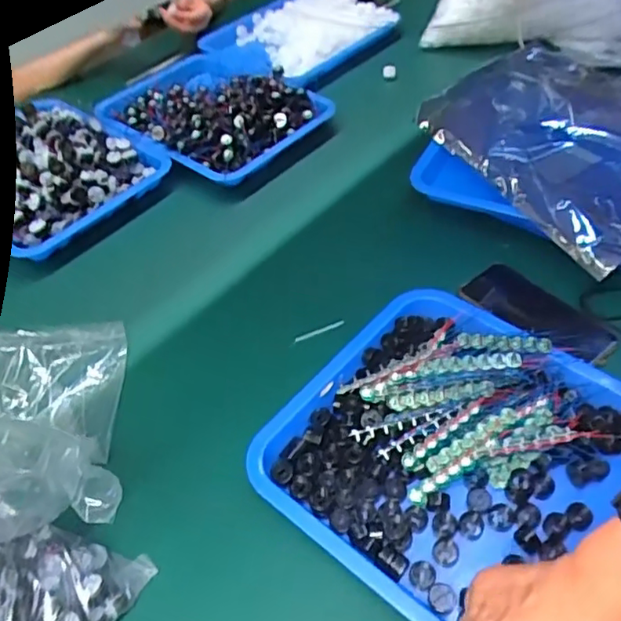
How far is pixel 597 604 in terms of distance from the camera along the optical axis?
1.096 ft

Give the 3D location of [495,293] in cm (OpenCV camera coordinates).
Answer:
(21.9, -2.0, 70.8)

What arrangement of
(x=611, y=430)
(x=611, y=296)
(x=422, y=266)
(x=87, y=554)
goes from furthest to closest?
(x=422, y=266) > (x=611, y=296) > (x=611, y=430) > (x=87, y=554)

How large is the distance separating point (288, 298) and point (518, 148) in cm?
34.0

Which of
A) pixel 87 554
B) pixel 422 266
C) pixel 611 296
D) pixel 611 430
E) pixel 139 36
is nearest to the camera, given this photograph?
pixel 87 554

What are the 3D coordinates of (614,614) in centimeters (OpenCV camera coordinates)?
(16.7, 16.7, 32.7)

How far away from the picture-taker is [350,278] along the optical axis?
753 mm

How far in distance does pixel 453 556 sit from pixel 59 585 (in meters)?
0.31

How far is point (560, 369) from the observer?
582 mm

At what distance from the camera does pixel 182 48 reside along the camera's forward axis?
1.01 metres

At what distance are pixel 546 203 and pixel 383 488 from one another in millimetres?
353

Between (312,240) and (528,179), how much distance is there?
0.27 metres

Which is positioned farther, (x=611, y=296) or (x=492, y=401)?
(x=611, y=296)

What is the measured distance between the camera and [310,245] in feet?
2.48

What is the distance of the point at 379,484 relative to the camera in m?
0.54

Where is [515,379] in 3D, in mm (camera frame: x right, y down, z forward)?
(195, 65, 566)

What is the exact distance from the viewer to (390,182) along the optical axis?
2.554 ft

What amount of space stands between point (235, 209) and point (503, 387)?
45.9 centimetres

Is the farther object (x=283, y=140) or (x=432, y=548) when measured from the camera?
(x=283, y=140)

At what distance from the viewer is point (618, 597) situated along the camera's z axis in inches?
13.01

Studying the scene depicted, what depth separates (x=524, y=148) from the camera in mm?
736

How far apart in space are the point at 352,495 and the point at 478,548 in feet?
0.37

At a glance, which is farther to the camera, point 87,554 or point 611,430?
point 611,430
